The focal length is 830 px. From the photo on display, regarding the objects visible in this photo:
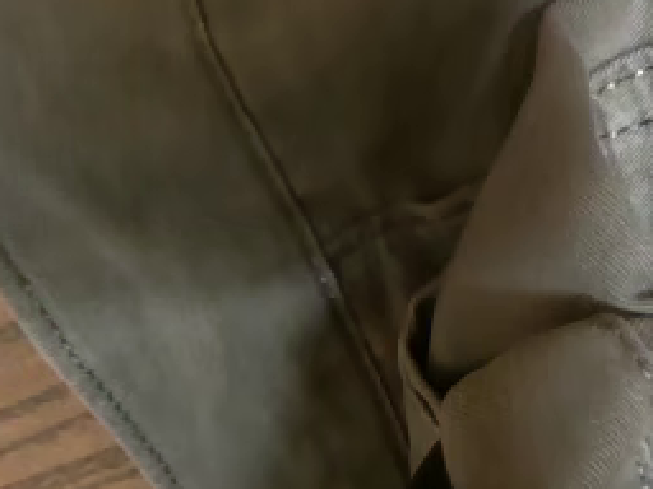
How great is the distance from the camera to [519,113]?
9.8 centimetres

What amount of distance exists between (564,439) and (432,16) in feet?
0.168

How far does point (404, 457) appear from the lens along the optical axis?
0.116 meters

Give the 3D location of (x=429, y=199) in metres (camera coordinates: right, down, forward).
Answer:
(0.014, -0.006, 0.108)

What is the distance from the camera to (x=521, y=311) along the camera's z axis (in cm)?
9.7

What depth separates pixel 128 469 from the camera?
0.482ft

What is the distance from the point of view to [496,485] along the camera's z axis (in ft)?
0.249

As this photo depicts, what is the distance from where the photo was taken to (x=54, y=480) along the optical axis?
0.150m

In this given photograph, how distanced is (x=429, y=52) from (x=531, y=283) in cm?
3.1

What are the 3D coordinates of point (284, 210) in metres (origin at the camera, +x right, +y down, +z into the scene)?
(-0.005, -0.004, 0.109)

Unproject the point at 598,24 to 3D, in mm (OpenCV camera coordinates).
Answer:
(32, -26, 93)

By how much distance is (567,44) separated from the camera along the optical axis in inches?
3.67

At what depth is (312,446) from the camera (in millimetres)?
117

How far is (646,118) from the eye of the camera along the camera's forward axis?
0.095 metres
